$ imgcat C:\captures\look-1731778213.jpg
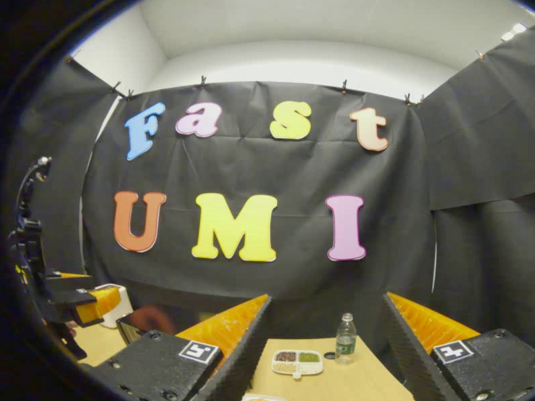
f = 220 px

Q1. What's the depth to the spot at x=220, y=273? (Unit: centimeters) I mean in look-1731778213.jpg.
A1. By my estimate, the spot at x=220, y=273 is 85.8 centimeters from the camera.

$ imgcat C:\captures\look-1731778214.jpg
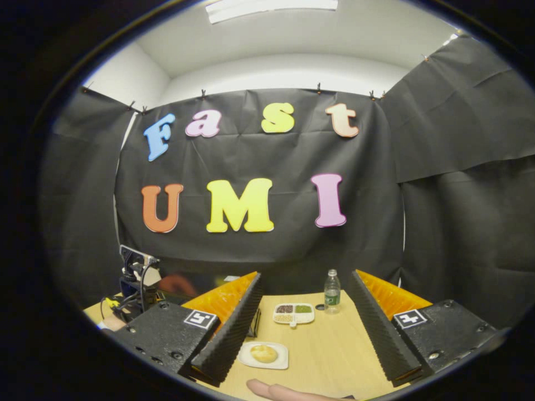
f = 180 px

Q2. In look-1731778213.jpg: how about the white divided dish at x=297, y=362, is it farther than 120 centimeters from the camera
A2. Nope

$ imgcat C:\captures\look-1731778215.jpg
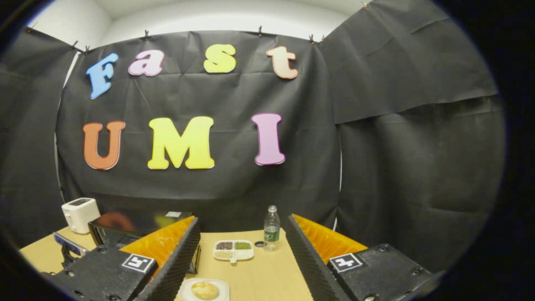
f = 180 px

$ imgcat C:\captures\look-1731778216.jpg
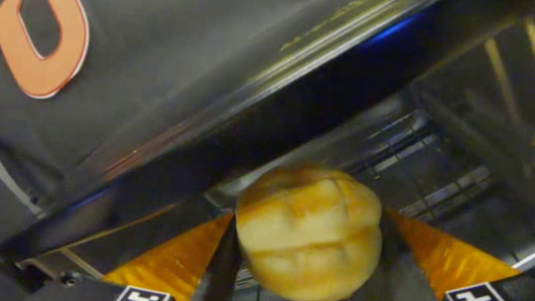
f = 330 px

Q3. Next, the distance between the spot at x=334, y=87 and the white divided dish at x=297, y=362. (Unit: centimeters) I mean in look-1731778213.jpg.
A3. A straight line from the spot at x=334, y=87 to the white divided dish at x=297, y=362 would be 155.9 centimeters long.

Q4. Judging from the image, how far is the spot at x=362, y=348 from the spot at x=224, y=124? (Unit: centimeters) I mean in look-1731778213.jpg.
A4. The real-world distance between the spot at x=362, y=348 and the spot at x=224, y=124 is approximately 128.8 centimeters.

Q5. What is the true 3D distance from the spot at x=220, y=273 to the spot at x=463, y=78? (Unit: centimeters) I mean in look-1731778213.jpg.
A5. The segment joining the spot at x=220, y=273 and the spot at x=463, y=78 has a length of 155.5 centimeters.

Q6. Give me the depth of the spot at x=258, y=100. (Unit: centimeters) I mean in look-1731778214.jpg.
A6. The spot at x=258, y=100 has a depth from the camera of 106.9 centimeters.

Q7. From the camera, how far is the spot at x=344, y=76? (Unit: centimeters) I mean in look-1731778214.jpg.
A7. From the lens, the spot at x=344, y=76 is about 113.9 centimeters away.

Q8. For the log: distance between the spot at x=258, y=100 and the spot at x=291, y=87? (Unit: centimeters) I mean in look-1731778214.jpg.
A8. As the crow flies, the spot at x=258, y=100 to the spot at x=291, y=87 is 29.7 centimeters.

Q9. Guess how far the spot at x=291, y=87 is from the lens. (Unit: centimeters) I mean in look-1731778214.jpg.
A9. By my estimate, the spot at x=291, y=87 is 110.1 centimeters from the camera.

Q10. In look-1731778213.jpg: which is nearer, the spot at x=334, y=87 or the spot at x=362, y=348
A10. Out of the spot at x=334, y=87 and the spot at x=362, y=348, closest to the camera is the spot at x=362, y=348.

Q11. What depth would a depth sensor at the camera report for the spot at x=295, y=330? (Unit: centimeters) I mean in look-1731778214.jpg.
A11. By my estimate, the spot at x=295, y=330 is 48.1 centimeters from the camera.

